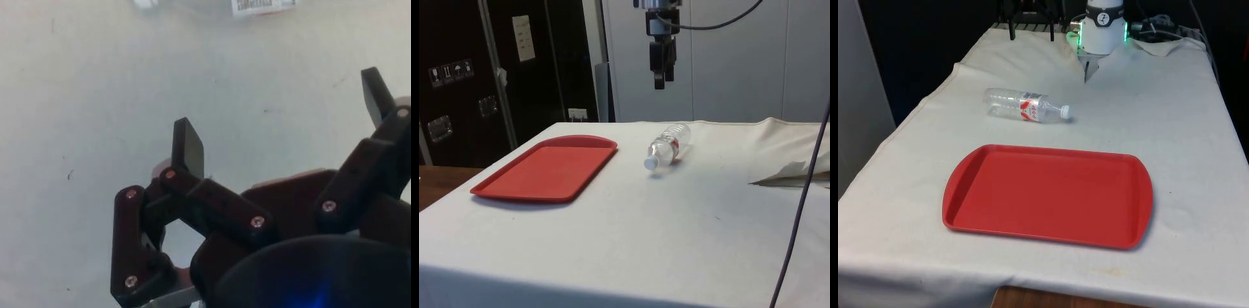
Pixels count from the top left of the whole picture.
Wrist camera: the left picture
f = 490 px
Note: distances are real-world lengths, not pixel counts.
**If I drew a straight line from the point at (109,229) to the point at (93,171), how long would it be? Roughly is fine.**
around 10 cm

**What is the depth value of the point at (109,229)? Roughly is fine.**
around 60 cm

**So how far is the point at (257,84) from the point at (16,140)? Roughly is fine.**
around 25 cm

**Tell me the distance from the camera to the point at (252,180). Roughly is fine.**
around 54 cm

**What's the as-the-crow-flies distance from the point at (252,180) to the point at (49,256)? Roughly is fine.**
around 28 cm

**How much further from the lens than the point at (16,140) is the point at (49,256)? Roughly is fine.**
around 12 cm

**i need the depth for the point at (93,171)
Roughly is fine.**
around 54 cm

